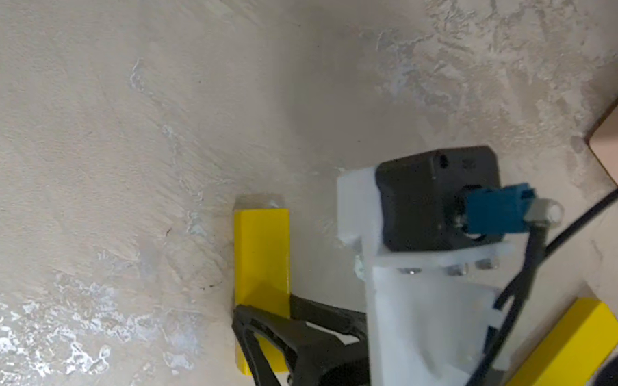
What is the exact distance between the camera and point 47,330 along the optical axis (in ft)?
0.725

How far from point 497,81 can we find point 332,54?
0.120 metres

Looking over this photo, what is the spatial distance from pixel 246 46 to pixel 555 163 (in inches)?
9.09

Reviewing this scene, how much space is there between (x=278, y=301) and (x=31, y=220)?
14.5cm

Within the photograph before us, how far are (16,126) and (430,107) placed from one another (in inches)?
10.19

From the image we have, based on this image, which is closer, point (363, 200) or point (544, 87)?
point (363, 200)

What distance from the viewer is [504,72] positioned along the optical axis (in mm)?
367

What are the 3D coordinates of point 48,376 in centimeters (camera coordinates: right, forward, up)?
(-14.2, 22.0, -9.5)

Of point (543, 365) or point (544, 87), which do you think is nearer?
point (543, 365)

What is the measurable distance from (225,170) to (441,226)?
142mm

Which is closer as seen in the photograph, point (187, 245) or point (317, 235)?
point (187, 245)

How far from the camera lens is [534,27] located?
14.95 inches

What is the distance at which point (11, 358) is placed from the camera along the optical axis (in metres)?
0.212

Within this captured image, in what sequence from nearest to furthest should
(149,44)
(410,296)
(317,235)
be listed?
1. (410,296)
2. (149,44)
3. (317,235)

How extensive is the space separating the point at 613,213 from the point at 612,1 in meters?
0.139

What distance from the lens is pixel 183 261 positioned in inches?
10.20

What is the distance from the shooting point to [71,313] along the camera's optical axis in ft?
0.747

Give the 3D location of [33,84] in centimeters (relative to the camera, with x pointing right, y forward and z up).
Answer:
(-14.9, 22.4, 5.7)

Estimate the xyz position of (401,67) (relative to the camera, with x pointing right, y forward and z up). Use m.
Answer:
(0.052, 0.332, 0.074)

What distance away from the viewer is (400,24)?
13.09 inches

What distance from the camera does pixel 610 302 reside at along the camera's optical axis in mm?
401

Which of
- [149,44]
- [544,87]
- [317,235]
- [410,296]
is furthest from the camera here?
[544,87]

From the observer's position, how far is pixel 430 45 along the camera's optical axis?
34.2 cm
